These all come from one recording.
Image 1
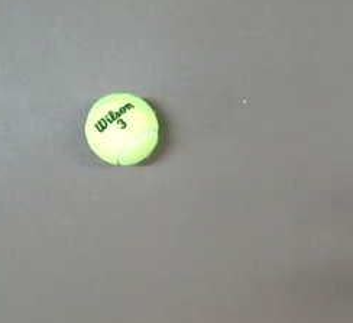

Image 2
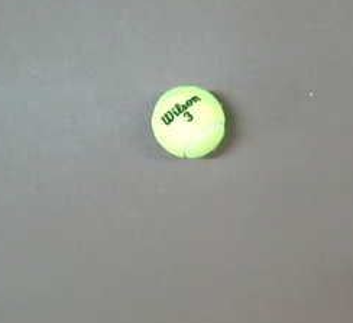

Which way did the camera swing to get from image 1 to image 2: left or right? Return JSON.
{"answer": "left"}
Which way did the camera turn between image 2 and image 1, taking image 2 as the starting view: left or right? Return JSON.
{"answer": "right"}
